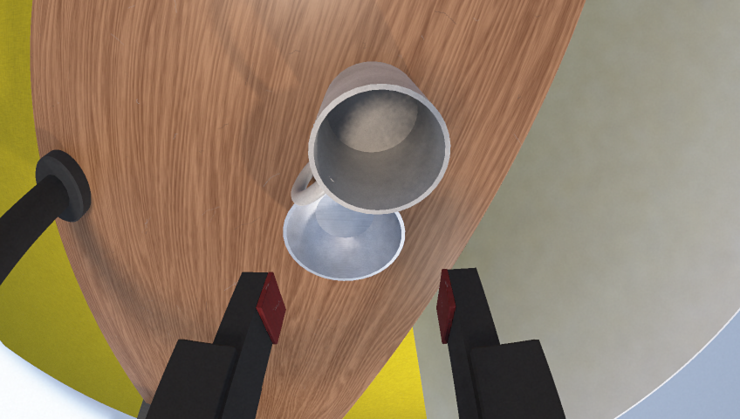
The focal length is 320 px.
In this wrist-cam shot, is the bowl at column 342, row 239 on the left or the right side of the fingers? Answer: Left.
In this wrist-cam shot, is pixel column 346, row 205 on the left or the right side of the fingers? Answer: Left.
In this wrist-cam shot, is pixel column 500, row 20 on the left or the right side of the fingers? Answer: Right.
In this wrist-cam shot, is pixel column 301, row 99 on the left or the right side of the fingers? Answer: Left.
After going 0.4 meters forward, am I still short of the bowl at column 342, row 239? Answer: No.
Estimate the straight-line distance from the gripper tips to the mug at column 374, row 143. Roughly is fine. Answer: About 0.17 meters.
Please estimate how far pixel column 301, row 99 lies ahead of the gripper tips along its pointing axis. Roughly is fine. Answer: About 0.17 meters.
